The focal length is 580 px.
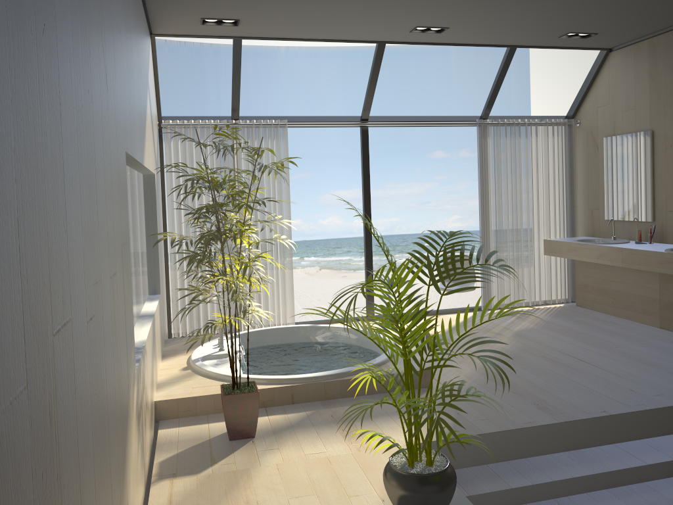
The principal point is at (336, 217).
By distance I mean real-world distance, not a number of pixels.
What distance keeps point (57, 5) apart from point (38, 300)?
67 centimetres

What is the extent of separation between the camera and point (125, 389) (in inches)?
85.4

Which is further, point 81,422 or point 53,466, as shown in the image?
point 81,422

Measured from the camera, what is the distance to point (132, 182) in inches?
129

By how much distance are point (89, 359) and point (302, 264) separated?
49.2ft

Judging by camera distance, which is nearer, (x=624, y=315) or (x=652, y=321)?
(x=652, y=321)

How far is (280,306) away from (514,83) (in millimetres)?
12778

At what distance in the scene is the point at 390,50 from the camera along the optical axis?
54.0 ft

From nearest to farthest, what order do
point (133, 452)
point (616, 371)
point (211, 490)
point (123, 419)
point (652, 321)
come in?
point (123, 419), point (133, 452), point (211, 490), point (616, 371), point (652, 321)

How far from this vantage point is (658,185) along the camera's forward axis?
18.1 ft

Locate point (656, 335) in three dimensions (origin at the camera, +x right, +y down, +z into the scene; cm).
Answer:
(282, 104, 514)

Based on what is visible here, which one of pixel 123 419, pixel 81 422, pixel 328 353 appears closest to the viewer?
pixel 81 422

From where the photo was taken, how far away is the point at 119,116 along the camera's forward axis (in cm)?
237

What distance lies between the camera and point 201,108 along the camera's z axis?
15.5 m

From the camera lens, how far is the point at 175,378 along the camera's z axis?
398 centimetres

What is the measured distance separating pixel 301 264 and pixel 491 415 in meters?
13.1

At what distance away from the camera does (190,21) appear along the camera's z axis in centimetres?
461

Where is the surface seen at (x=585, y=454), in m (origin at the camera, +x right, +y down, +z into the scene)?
(1.40, 1.33, 3.27)

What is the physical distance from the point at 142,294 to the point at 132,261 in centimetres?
61

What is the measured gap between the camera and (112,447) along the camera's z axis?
178cm

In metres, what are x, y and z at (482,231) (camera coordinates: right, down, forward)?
(1.59, 0.15, 6.34)

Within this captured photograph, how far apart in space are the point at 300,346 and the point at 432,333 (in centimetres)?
128

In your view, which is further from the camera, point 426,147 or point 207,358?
point 426,147
